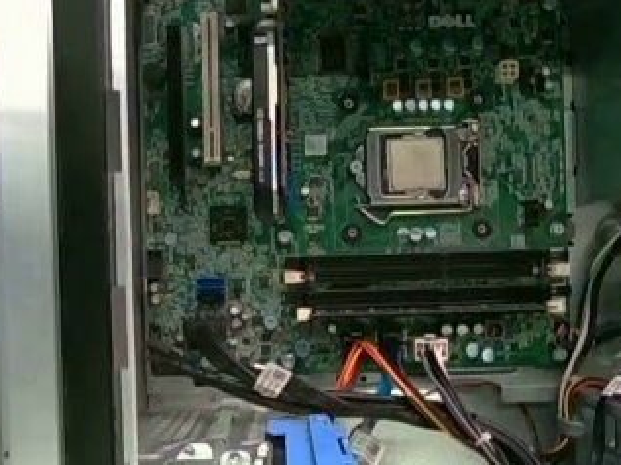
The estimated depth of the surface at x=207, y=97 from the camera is 17.6 in.
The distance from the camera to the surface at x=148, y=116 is 17.8 in.
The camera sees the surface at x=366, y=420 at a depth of 16.0 in.
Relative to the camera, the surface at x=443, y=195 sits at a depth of 17.7 in.
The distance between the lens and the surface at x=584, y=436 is 16.3 in.
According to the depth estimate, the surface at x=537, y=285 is 17.6 in from the camera.
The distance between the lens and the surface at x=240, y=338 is 17.5 in.
